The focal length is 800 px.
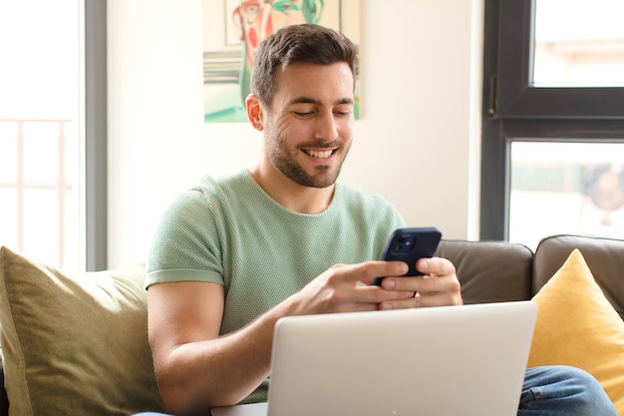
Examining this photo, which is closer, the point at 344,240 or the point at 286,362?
the point at 286,362

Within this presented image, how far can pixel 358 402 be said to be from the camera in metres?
1.10

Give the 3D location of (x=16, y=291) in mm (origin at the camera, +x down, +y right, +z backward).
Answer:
(166, -586, -1584)

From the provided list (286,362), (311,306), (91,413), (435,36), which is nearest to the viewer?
(286,362)

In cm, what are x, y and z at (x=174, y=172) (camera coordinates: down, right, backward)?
(-12, -48, -277)

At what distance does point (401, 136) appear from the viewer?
255 cm

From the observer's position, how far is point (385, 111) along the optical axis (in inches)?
101

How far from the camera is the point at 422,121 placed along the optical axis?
8.29 ft

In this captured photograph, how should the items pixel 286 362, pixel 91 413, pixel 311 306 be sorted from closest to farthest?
1. pixel 286 362
2. pixel 311 306
3. pixel 91 413

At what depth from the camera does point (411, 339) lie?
1.08 metres

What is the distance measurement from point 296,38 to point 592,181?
1.34 m

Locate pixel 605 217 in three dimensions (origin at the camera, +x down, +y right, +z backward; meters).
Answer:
(0.03, 0.98, -2.67)

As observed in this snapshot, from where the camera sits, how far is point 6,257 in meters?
1.59

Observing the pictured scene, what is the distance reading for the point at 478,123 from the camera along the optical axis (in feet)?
8.72

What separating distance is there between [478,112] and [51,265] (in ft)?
5.05

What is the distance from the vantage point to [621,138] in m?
2.57

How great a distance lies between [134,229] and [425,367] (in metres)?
1.89

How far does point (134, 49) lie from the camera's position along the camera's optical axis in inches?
110

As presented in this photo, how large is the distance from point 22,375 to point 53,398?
0.08 metres

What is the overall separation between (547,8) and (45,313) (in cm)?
186

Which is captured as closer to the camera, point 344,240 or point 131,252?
point 344,240

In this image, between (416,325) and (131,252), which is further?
(131,252)

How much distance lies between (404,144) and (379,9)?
435 millimetres
